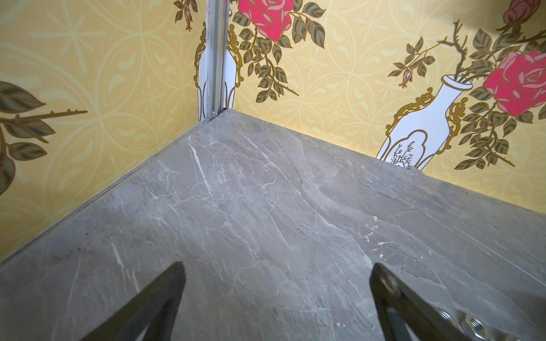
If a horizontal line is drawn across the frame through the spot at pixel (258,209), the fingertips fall below it.
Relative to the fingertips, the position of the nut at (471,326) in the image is lower.
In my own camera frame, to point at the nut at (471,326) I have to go down.
